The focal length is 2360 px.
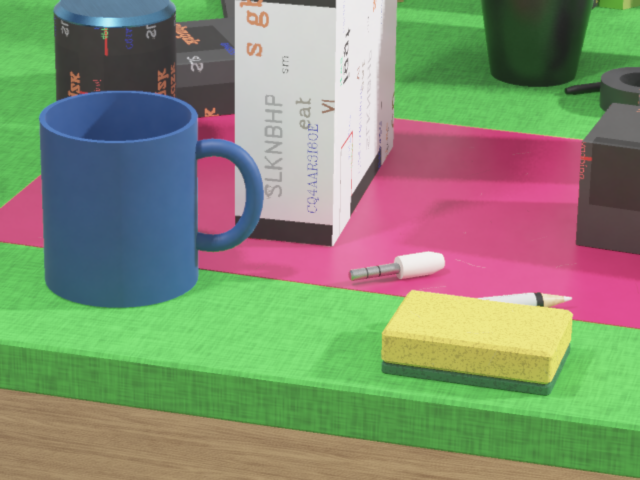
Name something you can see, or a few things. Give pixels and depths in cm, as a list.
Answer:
- plug (402, 267): 131.5 cm
- mug (130, 197): 125.7 cm

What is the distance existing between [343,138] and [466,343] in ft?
0.70

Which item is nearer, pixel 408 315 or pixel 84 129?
pixel 408 315

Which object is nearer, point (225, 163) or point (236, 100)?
point (236, 100)

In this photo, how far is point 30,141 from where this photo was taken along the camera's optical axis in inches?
60.00

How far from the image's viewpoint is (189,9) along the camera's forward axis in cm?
180.1

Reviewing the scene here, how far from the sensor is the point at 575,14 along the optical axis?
1.62m

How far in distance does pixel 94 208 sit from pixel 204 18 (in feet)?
1.78

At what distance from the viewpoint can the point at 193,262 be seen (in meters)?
1.30

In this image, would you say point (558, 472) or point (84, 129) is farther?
point (558, 472)

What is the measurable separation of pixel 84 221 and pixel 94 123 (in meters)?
0.08

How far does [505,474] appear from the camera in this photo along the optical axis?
8.742 feet

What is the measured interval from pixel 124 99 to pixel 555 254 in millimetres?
263

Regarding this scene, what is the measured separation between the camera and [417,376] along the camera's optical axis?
1.20 m

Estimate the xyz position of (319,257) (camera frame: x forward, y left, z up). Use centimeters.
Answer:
(134.9, 0.0, -1.0)

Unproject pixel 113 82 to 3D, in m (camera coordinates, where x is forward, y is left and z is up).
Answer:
(1.411, 0.124, 0.094)

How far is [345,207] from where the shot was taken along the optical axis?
1388 millimetres

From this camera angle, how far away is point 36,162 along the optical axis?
148.8 cm
